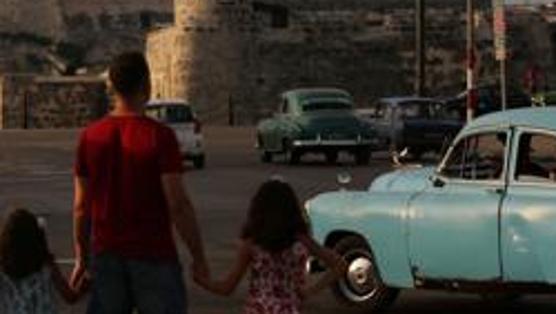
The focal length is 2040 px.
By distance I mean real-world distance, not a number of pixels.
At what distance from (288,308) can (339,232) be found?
23.3 feet

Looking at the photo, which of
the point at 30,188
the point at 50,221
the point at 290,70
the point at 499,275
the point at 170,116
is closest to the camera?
the point at 499,275

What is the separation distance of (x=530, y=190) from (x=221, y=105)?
6317cm

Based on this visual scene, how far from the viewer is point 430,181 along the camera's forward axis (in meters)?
15.6

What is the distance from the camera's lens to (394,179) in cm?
1608

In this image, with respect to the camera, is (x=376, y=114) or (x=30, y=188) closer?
(x=30, y=188)

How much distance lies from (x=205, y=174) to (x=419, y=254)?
75.0 feet

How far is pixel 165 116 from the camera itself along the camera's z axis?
41.0 m

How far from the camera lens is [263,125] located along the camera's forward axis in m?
43.6

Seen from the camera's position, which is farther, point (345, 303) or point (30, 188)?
point (30, 188)

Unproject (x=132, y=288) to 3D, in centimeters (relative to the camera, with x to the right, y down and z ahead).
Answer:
(-63, 57, 885)

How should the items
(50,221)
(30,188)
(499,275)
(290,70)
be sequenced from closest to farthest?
1. (499,275)
2. (50,221)
3. (30,188)
4. (290,70)

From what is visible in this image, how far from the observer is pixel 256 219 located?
901 centimetres

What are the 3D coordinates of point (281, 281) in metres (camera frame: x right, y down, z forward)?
(0.01, 0.55, 9.01)

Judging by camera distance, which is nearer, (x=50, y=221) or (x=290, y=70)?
(x=50, y=221)

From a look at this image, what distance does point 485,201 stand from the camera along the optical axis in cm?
1490

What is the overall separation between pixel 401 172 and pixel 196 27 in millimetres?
59626

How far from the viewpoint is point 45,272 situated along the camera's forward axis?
8914 millimetres

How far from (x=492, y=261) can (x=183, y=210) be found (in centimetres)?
630

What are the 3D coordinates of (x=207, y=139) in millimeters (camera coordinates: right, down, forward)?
(-2084, -528, 60762)

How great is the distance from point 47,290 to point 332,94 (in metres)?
33.9

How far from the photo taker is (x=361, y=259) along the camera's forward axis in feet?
52.3

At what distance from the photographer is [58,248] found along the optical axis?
2171 centimetres
